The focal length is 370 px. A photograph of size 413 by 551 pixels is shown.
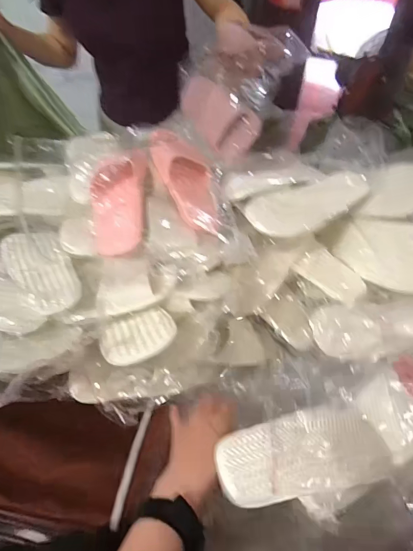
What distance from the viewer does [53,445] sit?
516 millimetres

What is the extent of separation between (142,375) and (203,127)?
46.8 cm

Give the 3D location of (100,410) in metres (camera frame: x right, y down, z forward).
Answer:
(-0.155, 0.197, 0.540)

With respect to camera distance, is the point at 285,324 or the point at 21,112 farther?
the point at 21,112

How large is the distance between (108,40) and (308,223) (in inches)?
28.08

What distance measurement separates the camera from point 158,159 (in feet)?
2.155

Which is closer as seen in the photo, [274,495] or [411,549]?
[274,495]

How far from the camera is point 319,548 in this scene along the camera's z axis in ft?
1.465

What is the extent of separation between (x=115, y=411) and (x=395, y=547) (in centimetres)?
39.1

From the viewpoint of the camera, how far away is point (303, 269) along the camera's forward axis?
0.685 m

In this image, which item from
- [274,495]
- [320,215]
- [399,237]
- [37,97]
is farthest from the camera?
[37,97]

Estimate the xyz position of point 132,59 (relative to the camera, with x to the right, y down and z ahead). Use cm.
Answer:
(-19.4, -56.5, 96.3)

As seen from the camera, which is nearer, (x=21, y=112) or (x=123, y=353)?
(x=123, y=353)

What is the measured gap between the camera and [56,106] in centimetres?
87.7

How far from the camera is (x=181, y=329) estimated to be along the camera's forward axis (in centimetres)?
58.2

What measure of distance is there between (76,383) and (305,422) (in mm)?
334

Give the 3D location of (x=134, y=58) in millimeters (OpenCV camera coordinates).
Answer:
(-189, -566, 962)

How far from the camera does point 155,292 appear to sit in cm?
54.4

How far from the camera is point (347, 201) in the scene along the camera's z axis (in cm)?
68.6

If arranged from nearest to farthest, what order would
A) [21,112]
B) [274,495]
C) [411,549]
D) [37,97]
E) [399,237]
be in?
[274,495], [411,549], [399,237], [37,97], [21,112]

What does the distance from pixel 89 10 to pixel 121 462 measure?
3.252 feet

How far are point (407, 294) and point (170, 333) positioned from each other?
40.1cm

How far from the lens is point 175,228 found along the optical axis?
0.628 metres
